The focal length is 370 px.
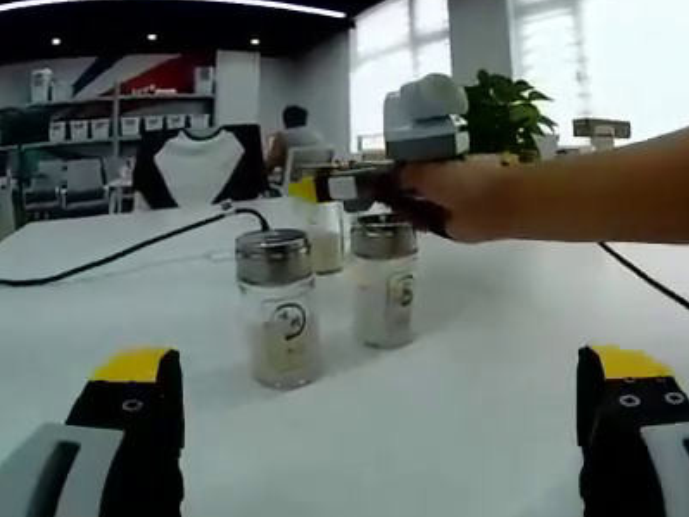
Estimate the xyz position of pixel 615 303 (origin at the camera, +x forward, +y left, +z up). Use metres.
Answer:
(0.263, -0.242, -0.053)

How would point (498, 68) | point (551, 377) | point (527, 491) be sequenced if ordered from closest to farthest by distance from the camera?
point (527, 491), point (551, 377), point (498, 68)

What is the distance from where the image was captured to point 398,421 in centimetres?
17.6

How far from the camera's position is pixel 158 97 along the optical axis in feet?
13.352

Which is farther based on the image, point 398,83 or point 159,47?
point 159,47

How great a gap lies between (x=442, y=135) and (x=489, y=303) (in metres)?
0.155

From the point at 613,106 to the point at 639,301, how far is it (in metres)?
2.279

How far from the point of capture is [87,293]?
33.2 centimetres

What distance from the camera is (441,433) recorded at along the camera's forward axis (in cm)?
16.2

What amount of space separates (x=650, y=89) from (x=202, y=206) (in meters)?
2.480

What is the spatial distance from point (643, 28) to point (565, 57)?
2.125 feet

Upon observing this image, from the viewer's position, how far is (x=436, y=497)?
12.3cm

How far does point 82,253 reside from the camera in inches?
19.02

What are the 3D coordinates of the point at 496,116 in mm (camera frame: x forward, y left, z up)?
(807, -383, 350)

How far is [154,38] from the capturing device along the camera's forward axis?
12.618 ft

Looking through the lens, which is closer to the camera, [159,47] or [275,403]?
[275,403]

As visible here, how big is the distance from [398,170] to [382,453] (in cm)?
22.6

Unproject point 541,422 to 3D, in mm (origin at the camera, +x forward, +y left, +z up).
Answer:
(154, -96, -89)

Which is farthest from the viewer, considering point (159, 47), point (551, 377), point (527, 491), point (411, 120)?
point (159, 47)

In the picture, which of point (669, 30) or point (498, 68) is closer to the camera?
point (669, 30)

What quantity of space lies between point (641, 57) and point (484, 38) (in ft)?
4.370

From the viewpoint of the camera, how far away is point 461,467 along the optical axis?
5.40 inches

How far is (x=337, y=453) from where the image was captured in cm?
15.5
